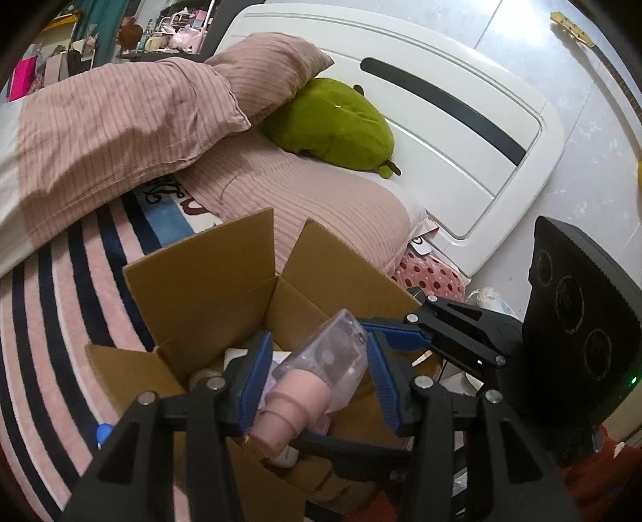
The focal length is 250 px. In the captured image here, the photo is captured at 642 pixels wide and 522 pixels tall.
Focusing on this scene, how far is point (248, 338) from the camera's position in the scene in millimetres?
287

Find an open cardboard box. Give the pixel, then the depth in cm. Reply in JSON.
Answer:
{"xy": [209, 289], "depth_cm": 17.5}

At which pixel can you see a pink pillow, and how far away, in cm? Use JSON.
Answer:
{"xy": [305, 209], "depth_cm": 38.3}

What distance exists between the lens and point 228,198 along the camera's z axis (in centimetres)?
39.8

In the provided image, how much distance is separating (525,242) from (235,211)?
775 millimetres

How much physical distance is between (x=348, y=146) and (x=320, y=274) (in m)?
0.400

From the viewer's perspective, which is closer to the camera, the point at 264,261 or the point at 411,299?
the point at 411,299

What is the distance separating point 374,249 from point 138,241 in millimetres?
384

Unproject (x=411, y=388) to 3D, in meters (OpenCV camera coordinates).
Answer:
(0.032, 0.040, 0.074)

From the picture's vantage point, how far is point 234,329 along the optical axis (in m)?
0.240

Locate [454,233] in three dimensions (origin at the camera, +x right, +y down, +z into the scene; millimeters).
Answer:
(354, -100, 572)

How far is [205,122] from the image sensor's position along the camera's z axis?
0.317 metres

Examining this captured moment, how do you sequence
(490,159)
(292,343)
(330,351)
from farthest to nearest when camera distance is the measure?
(490,159), (292,343), (330,351)

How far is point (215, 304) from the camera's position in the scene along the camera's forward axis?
0.613 ft

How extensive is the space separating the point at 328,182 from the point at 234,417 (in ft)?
1.510

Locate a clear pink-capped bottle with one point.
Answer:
[325,361]

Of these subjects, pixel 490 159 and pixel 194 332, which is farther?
pixel 490 159

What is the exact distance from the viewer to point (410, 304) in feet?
0.592

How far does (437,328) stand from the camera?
0.433ft

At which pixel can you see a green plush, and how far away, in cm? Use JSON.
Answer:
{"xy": [333, 121], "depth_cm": 46.8}

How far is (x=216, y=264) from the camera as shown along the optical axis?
171 millimetres
